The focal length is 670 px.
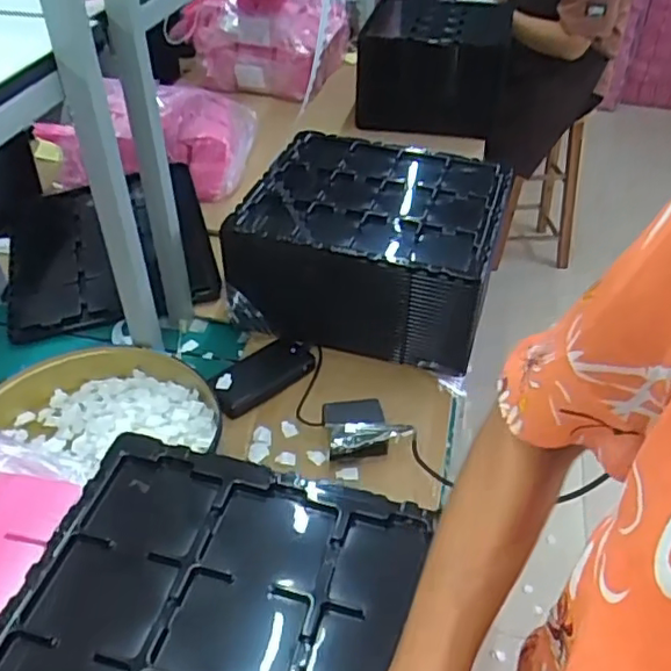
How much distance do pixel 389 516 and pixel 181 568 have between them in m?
0.175

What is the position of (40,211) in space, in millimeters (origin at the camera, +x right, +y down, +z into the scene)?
(-553, -232, 1261)

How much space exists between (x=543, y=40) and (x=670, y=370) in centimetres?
160.4

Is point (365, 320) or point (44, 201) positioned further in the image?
point (44, 201)

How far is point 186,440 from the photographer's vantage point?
85.1cm

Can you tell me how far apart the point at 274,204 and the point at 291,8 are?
0.844 meters

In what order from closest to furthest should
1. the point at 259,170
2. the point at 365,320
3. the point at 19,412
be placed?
the point at 19,412 → the point at 365,320 → the point at 259,170

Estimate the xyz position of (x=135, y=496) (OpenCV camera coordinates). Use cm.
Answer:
(-17.4, 13.9, 58.4)

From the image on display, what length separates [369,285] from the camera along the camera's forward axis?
946mm

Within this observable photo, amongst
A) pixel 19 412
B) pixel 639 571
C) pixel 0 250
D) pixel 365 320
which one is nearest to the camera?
pixel 639 571

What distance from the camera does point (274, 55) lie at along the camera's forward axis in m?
1.702

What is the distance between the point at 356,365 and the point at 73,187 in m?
0.685

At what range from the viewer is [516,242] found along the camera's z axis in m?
2.365

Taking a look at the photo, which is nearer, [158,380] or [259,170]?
[158,380]

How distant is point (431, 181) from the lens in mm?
1056

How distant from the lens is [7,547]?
0.581 m

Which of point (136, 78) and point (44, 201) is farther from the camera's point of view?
point (44, 201)

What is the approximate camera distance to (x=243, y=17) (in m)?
1.686

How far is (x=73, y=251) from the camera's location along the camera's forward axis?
118.6 centimetres

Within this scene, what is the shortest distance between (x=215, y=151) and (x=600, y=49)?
1.146 metres

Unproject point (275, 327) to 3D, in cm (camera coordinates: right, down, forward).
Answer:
(-9.6, -1.2, 108.2)

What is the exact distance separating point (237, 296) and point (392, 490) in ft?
1.226

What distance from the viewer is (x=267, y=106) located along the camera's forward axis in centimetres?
169.3
